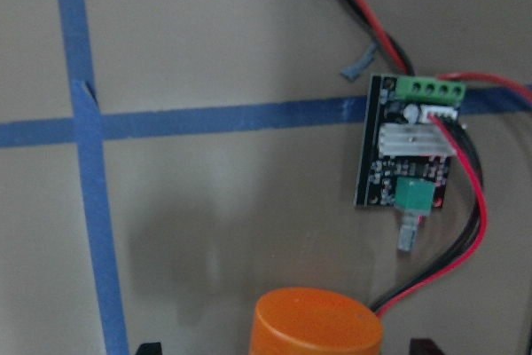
Please tell me if, in the camera image, the end effector must shift up or down to be aimed at the orange cylinder.
Up.
Estimate depth: the orange cylinder. A rough figure will do.
Approximately 13 cm.
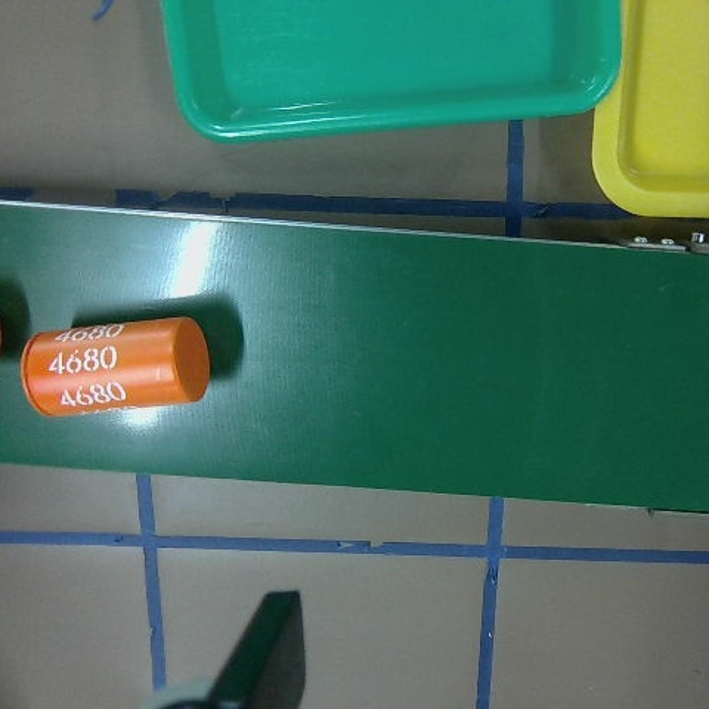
Please tell me if, in the camera image, the end effector must shift up or down to be aimed at the orange cylinder at x=152, y=362.
Up.
Estimate depth: the orange cylinder at x=152, y=362. A rough figure will do.
Approximately 35 cm.
